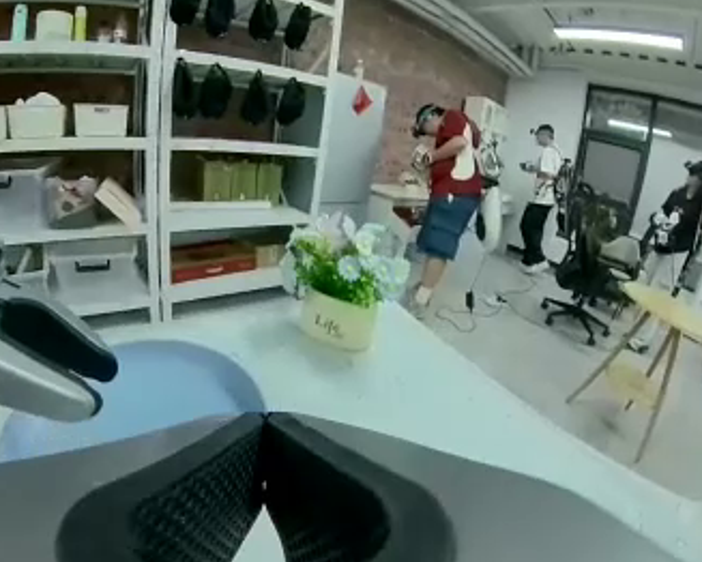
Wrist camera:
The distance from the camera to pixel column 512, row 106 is 4.52 meters.
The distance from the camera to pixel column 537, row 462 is 0.38 meters.
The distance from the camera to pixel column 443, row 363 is 0.54 meters.
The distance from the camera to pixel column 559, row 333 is 2.63 meters.
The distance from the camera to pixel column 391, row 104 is 3.07 meters.
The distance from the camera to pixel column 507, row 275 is 3.74 meters.
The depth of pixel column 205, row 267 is 1.85 meters.
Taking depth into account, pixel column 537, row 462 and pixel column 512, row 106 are 5.48 meters apart.
